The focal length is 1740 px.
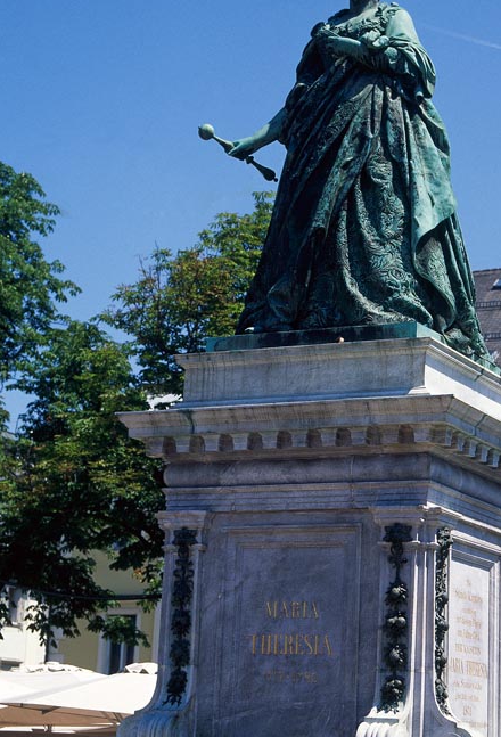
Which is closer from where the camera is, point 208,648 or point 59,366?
point 208,648

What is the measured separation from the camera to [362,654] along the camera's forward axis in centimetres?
1440

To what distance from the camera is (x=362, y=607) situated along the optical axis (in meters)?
14.5

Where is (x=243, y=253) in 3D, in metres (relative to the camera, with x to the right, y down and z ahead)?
(-0.15, -2.25, 34.14)

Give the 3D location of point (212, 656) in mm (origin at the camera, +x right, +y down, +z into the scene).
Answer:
(-330, 2493, 15102)

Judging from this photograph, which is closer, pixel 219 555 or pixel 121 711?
pixel 219 555

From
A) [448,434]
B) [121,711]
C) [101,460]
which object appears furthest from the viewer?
[101,460]

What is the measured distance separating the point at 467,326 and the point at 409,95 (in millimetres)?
2271

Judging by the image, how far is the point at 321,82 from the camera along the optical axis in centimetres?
1686

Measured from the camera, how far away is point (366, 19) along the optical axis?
54.8ft

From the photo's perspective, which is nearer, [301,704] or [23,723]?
[301,704]

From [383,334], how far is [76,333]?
74.5 ft

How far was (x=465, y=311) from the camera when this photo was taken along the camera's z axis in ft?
53.5

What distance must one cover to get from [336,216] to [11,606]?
20.7 metres

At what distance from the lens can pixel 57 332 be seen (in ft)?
123

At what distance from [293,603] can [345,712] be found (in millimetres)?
1059

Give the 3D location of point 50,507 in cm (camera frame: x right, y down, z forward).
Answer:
(-384, 267, 3354)

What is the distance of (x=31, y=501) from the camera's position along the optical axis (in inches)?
1324

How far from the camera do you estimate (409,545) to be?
46.7ft

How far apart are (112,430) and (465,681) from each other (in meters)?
18.8

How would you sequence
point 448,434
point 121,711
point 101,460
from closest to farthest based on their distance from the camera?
point 448,434
point 121,711
point 101,460

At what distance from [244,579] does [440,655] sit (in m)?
1.92

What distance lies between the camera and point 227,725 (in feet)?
48.9
